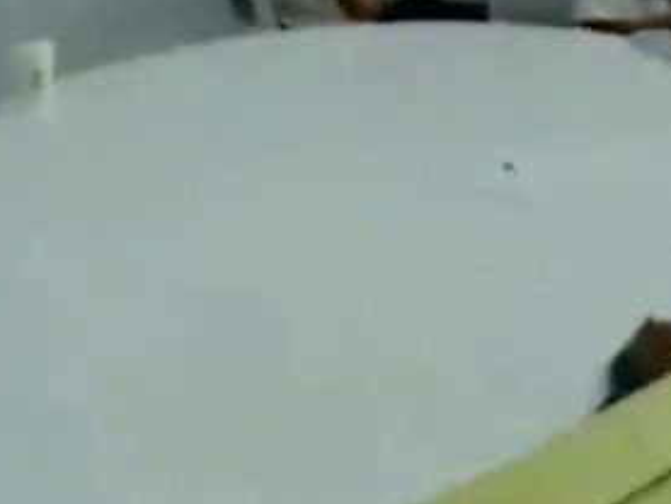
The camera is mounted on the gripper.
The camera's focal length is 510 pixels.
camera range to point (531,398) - 171mm.
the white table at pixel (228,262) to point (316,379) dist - 90mm.
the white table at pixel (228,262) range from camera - 250mm.
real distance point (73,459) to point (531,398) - 169mm.
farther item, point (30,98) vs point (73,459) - Point (30,98).
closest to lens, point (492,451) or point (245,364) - Point (492,451).
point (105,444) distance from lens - 164mm.
